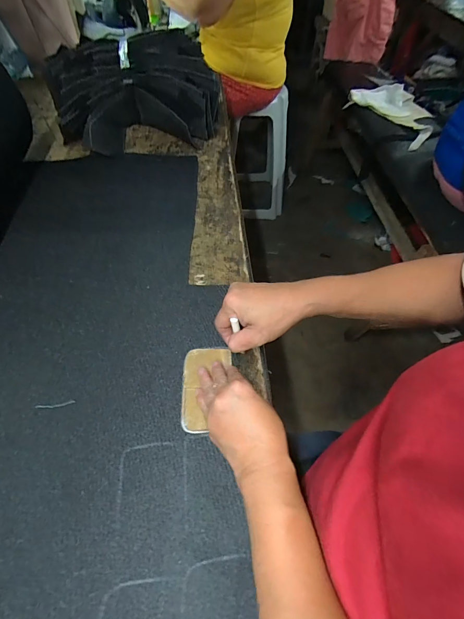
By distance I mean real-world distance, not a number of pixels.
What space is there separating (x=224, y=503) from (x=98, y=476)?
0.129 metres

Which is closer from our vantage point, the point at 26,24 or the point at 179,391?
the point at 179,391

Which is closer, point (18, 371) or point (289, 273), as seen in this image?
point (18, 371)

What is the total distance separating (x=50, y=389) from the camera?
14.68 inches

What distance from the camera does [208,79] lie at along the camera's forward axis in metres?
0.654

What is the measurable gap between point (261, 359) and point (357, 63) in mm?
1889

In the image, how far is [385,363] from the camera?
113.1cm

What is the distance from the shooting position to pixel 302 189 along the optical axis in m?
1.848

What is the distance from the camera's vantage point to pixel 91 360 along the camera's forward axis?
393 mm

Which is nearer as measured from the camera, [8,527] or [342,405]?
[8,527]

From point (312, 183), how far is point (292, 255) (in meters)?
0.582

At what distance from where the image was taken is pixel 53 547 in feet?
0.937

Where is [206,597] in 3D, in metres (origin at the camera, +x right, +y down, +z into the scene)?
(-0.021, 0.241, 0.264)

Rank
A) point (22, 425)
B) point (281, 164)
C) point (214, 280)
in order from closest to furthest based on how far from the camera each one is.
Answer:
point (22, 425) → point (214, 280) → point (281, 164)

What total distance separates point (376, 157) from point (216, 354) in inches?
41.55

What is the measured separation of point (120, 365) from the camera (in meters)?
0.391

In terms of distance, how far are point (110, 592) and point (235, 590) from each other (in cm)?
10.6

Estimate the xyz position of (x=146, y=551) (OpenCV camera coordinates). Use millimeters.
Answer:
(-77, 218, 284)

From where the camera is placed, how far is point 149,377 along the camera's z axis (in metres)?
0.381

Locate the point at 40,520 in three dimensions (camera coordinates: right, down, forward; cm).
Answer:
(-18.1, 19.9, 29.8)

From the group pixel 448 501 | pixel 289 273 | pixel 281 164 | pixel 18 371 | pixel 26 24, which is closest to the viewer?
pixel 448 501

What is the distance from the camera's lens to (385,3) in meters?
1.394

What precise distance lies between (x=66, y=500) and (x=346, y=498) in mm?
261
